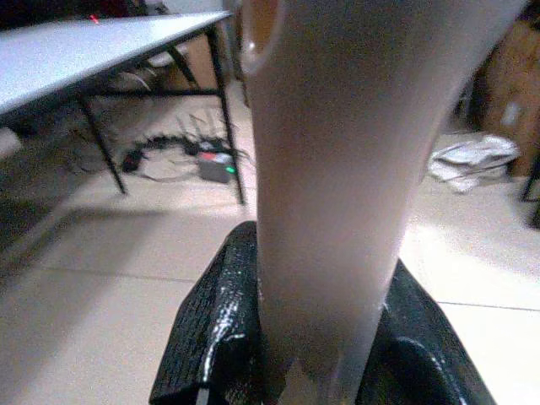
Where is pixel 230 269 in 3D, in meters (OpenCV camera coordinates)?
(-0.008, 0.012, 0.065)

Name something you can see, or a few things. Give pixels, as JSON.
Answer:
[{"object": "white table", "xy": [93, 51]}, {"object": "pale broom handle", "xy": [337, 168]}]

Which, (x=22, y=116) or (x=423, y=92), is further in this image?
(x=22, y=116)

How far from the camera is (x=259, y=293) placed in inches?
2.40

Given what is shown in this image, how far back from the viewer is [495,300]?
852mm

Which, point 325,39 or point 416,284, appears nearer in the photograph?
point 325,39

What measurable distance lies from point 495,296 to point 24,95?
1.051 m

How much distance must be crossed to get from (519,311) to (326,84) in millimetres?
1016

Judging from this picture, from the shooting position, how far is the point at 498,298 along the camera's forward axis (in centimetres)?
85.6

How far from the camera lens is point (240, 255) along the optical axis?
0.224ft

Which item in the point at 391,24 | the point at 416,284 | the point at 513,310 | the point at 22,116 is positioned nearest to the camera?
the point at 391,24

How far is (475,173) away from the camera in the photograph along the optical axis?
1213 mm

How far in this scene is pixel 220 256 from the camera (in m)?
0.071

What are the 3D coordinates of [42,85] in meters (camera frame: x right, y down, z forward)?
(-0.333, -0.171, 0.492)

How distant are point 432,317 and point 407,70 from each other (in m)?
0.041

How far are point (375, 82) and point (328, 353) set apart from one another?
0.043 meters

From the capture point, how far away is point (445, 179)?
1.227m

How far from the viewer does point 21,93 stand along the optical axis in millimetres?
470
